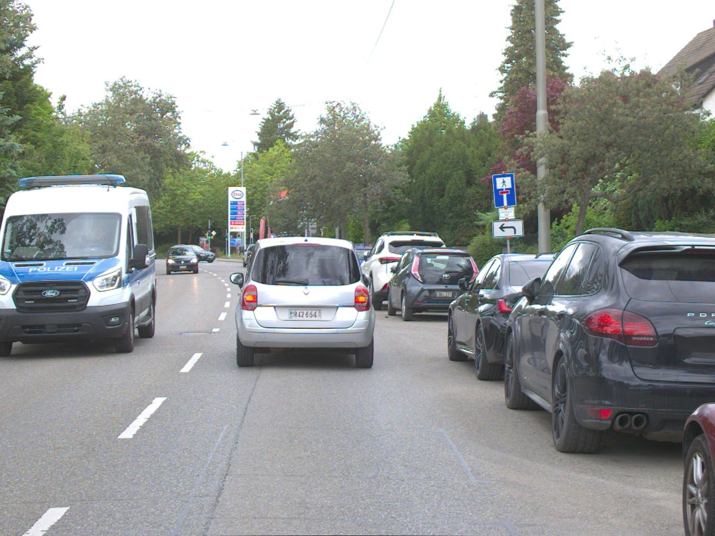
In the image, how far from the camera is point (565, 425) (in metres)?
11.3

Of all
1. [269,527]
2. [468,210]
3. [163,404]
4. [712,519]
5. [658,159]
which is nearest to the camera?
[712,519]

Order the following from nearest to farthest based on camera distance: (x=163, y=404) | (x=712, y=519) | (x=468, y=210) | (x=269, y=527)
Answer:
(x=712, y=519) < (x=269, y=527) < (x=163, y=404) < (x=468, y=210)

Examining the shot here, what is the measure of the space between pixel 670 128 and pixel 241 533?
23.8 meters

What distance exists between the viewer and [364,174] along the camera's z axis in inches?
2600

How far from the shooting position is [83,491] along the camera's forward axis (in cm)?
949

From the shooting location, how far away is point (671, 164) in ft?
101

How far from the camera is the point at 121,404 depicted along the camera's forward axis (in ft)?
47.2

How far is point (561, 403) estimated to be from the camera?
39.3ft

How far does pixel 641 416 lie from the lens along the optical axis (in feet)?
34.0

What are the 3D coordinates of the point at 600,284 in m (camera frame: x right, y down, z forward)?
(1.80, 0.12, 11.37)

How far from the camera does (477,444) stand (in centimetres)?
1164

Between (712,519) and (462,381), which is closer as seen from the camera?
(712,519)

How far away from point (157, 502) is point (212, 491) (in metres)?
0.41

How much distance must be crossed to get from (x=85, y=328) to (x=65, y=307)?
41cm

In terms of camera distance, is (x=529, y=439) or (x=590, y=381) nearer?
(x=590, y=381)

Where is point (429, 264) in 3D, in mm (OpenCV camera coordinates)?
(1414, -70, 30110)

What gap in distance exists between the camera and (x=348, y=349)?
57.8ft

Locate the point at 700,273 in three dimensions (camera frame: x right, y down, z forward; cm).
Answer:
(240, 4, 1075)

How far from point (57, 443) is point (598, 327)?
4.23 m

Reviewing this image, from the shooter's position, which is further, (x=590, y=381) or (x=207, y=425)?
(x=207, y=425)

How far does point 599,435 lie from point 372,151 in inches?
2190

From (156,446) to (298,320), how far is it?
5.98 metres
